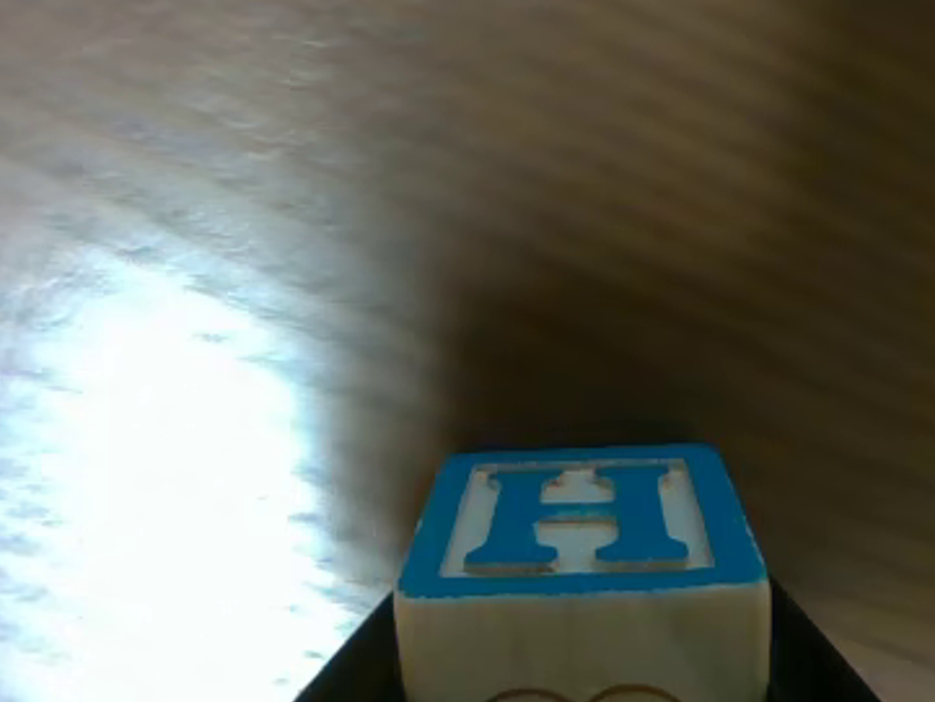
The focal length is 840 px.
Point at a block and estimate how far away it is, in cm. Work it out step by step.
Position in the image: (584, 589)
Edge pixels: (397, 625), (767, 625)
Span in the image = 767 - 397 = 370 px
Real span ≈ 3.0 cm
Depth = focal length × real span / span in the image = 840 × 3.0 / 370 = 6.8 cm
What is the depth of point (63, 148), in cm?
8.2
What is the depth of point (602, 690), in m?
0.07
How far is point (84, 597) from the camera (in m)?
0.09
